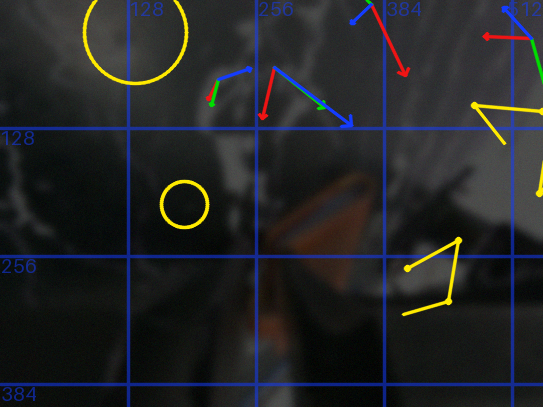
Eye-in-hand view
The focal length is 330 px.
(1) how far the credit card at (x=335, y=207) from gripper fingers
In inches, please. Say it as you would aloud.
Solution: two inches
